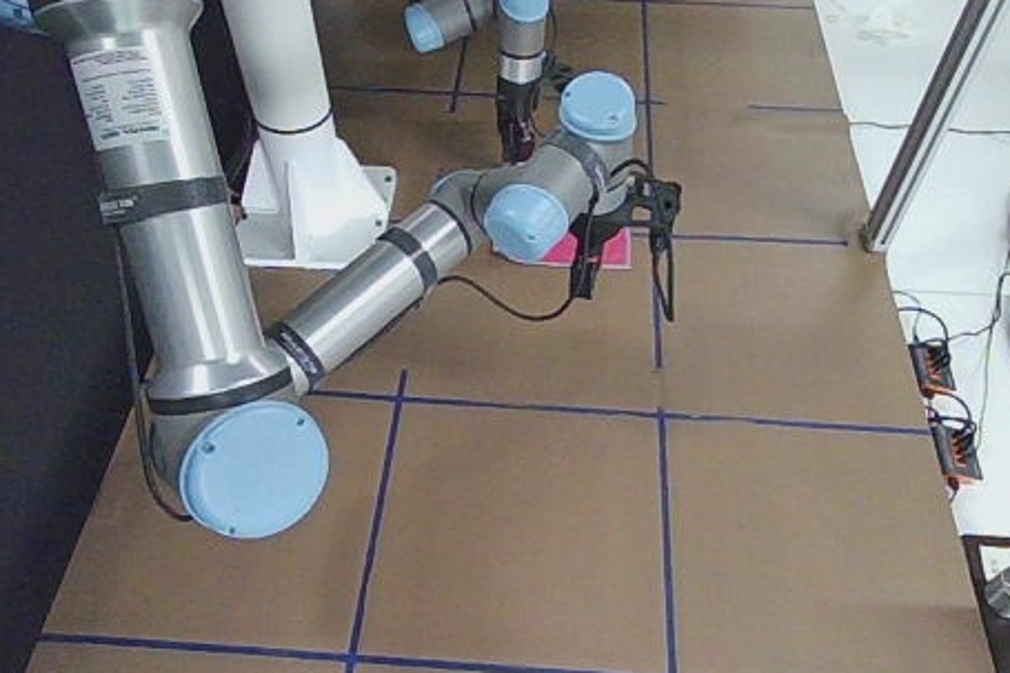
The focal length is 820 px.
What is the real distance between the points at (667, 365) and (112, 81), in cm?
91.0
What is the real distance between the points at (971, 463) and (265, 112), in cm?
121.5
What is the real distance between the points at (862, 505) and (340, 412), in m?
0.768
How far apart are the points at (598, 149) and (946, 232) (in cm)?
112.9
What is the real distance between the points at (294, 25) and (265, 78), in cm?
9.5
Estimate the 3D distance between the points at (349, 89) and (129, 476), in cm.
97.7
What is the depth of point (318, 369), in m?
0.828
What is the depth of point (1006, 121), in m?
1.847
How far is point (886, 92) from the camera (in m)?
1.897
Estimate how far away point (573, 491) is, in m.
1.159
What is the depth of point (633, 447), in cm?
120.6
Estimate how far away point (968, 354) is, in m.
1.441
